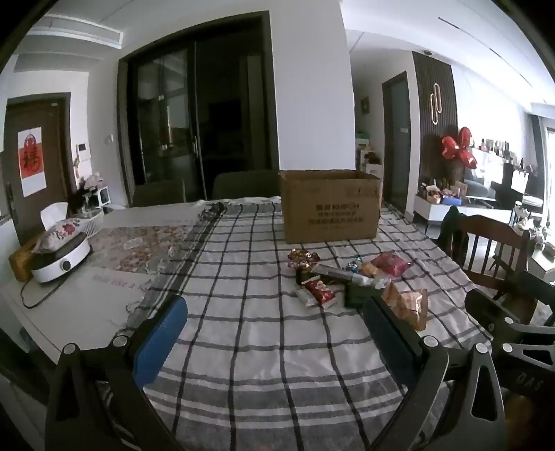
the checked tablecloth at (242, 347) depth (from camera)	24.7 centimetres
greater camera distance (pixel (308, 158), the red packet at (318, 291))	pixel (308, 158)
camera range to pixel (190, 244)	53.5 centimetres
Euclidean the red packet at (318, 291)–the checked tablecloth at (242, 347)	14.4 centimetres
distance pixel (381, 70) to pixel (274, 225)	374.3 centimetres
